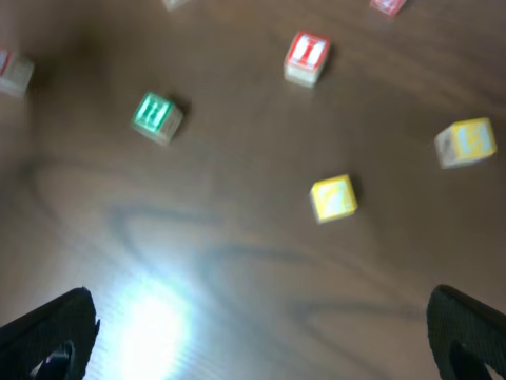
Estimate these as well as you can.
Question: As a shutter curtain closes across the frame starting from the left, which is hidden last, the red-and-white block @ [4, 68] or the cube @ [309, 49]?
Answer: the cube

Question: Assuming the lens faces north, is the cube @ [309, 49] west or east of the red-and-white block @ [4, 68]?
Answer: east

